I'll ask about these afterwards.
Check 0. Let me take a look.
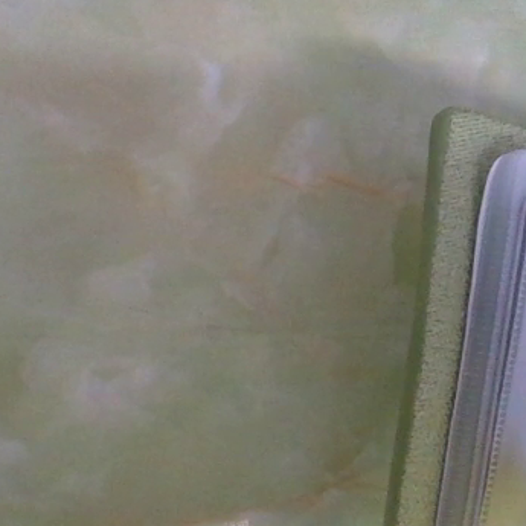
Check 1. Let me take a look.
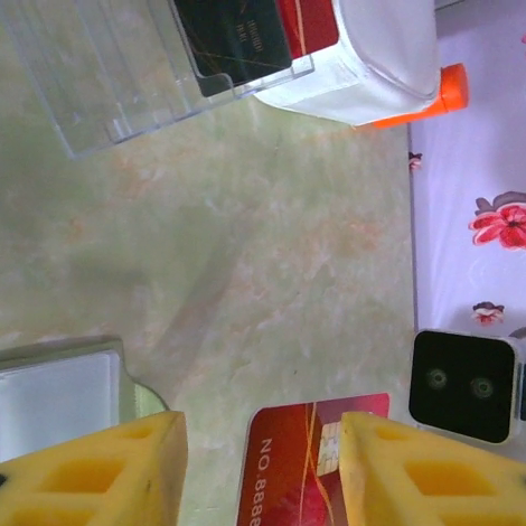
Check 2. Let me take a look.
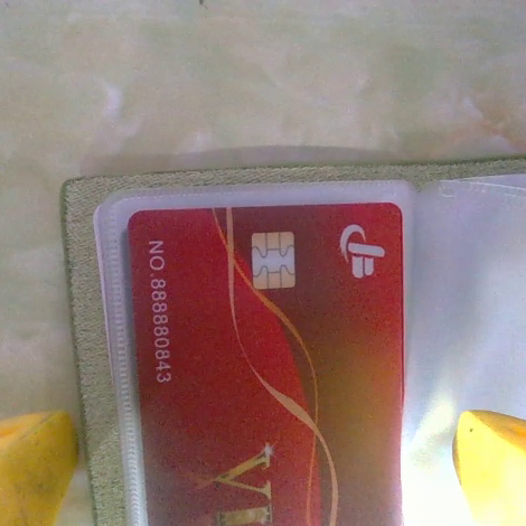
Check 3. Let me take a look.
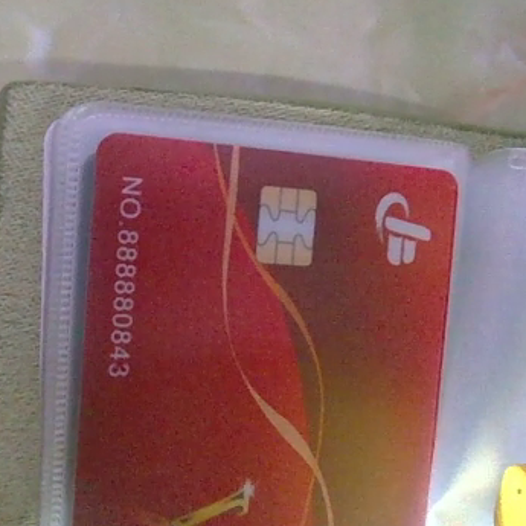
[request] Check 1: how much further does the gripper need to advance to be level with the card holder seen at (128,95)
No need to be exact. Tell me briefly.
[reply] 21 cm forward.
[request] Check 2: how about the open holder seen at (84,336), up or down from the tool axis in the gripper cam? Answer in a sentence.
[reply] Camera frame says up.
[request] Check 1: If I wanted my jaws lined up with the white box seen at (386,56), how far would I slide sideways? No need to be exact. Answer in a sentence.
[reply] It's 10 cm to the right.
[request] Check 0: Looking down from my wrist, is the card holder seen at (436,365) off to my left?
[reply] No
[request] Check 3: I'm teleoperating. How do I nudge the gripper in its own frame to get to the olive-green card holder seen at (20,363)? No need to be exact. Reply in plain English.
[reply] 3 cm to the left, 2 cm up and 0 cm forward, relative to the hand.
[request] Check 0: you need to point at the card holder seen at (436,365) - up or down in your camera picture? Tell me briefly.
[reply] Up, in the camera frame.
